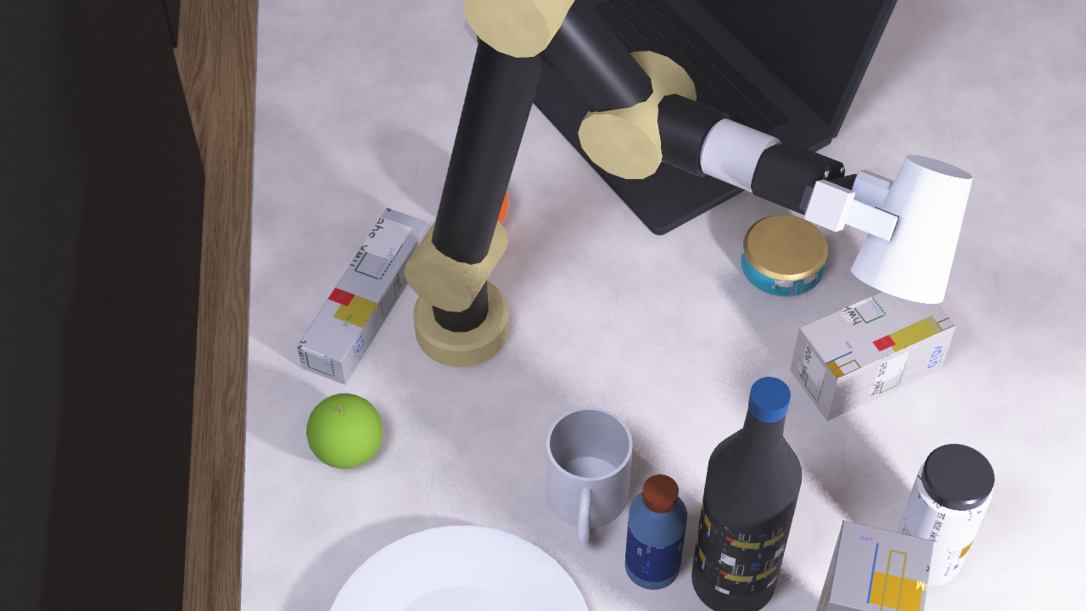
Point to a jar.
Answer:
(948, 506)

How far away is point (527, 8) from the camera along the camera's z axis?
1.175m

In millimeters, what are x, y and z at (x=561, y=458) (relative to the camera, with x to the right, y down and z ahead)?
(17, 142, 1522)

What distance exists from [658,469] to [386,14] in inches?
26.58

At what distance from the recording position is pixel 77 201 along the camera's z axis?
72.98 inches

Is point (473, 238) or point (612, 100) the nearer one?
point (612, 100)

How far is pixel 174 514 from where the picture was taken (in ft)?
7.577

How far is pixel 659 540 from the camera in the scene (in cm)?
138.7

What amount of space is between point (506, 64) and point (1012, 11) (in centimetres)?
87.5

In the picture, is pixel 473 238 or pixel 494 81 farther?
pixel 473 238

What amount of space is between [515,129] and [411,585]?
42.2cm

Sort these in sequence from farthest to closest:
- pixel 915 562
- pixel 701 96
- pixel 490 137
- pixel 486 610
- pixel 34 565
pixel 701 96 > pixel 34 565 > pixel 486 610 > pixel 490 137 > pixel 915 562

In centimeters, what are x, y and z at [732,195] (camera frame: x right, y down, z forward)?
(20.0, -11.6, 172.6)

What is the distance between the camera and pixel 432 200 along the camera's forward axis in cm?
173.0

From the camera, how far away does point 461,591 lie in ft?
4.780

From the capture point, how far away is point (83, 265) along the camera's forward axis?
6.107ft

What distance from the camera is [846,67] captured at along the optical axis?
1718 millimetres

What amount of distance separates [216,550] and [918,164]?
4.844 feet
